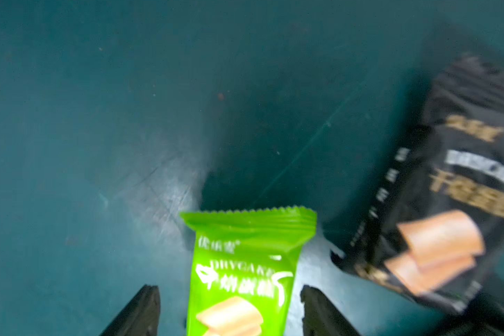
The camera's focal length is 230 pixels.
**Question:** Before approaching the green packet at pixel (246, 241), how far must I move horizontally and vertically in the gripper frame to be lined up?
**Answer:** right by 6 millimetres, up by 24 millimetres

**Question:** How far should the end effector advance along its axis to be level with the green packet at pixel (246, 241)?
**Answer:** approximately 8 millimetres

